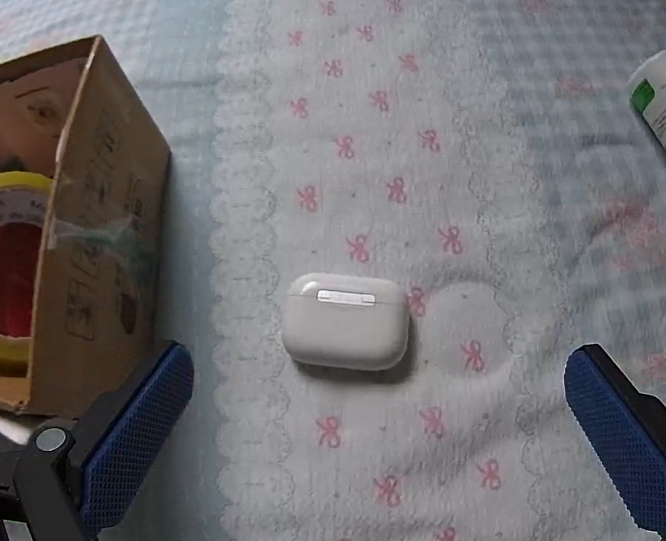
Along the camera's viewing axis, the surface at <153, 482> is 19.8 centimetres out.
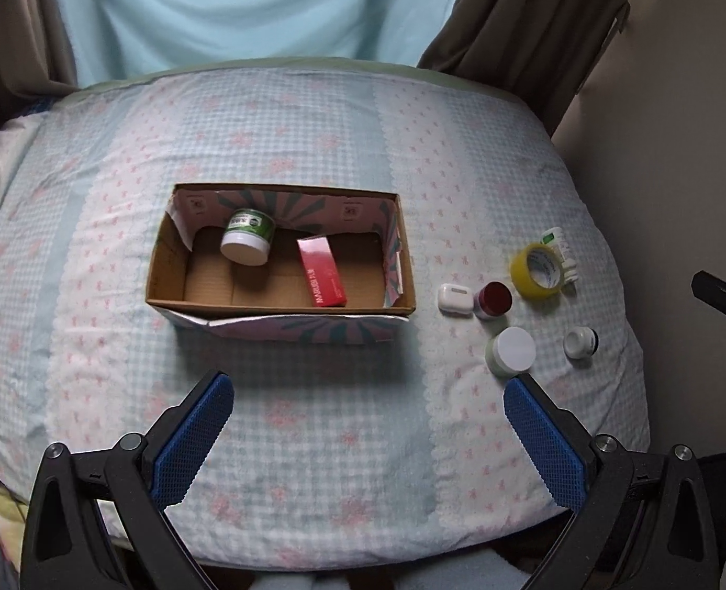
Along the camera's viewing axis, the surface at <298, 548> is 30.6 centimetres out.
